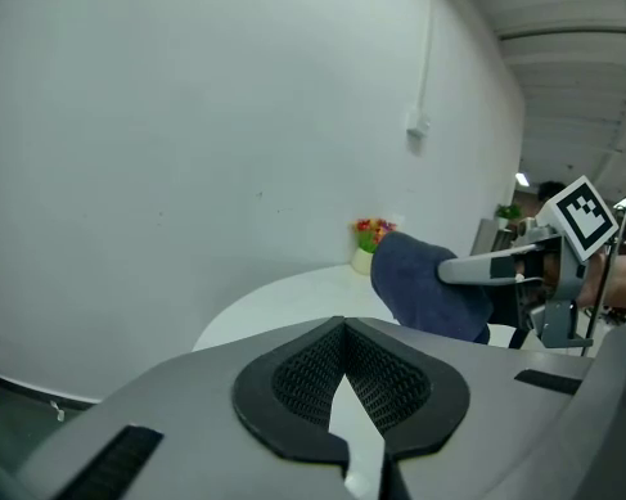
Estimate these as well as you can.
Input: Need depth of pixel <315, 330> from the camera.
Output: 9.8 centimeters.
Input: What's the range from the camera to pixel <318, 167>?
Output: 52.5 centimeters.
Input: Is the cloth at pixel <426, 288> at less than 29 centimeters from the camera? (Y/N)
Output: Y.
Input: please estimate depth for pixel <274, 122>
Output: 43.3 centimeters.
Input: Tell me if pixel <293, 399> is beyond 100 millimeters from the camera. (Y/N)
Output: N.
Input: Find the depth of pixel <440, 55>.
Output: 49.0 centimeters.
